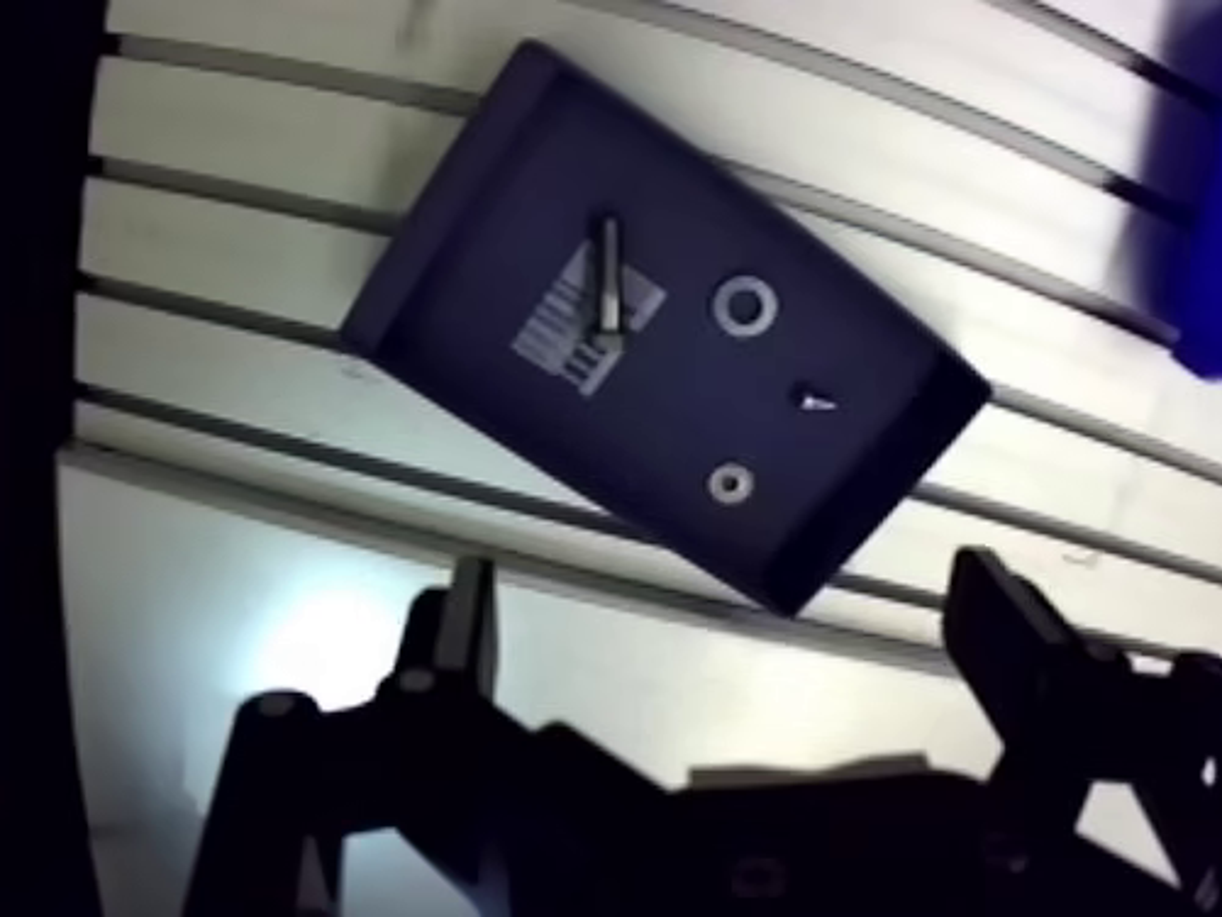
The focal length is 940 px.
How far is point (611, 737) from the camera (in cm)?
42.3
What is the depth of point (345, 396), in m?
0.37
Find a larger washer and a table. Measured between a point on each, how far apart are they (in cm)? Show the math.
Larger washer: pixel (745, 306), depth ≈ 33.7 cm
Table: pixel (240, 242), depth ≈ 34.0 cm
Difference in the image plane ≈ 19.3 cm
Depth difference = 34.0 - 33.7 = 0.3 cm
Distance = √(difference in the image plane² + depth difference²) = √(19.3² + 0.3²) = 19.3 cm
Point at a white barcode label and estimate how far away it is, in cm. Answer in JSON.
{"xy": [559, 354], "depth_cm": 34.8}
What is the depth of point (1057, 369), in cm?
34.6
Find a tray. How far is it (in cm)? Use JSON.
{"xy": [642, 428], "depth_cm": 35.9}
